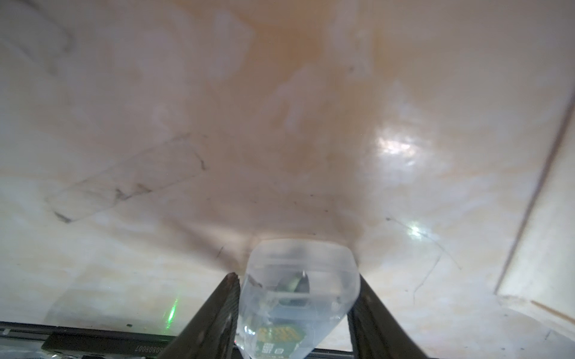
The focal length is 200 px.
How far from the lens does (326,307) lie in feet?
0.244

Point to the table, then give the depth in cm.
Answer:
[280,124], 4.8 cm

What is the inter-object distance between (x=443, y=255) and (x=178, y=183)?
103 mm

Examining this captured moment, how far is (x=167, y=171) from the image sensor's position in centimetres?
5.9

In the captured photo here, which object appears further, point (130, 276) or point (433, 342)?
point (433, 342)

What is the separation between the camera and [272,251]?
0.078 meters

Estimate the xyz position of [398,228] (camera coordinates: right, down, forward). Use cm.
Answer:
(3.9, 1.9, 7.1)

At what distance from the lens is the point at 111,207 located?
0.231 feet

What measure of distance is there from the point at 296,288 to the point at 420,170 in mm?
55

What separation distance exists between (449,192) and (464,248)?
34 millimetres

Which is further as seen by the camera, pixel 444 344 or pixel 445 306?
pixel 444 344

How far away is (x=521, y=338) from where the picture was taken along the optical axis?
5.83 inches

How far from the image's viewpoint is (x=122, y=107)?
47 mm

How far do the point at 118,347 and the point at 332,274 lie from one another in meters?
0.228

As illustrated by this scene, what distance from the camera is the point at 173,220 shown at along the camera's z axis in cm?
7.4

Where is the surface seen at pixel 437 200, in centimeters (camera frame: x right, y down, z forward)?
(4.6, 0.8, 6.2)

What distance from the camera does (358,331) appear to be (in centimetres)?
8.2

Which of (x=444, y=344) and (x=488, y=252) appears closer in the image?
(x=488, y=252)
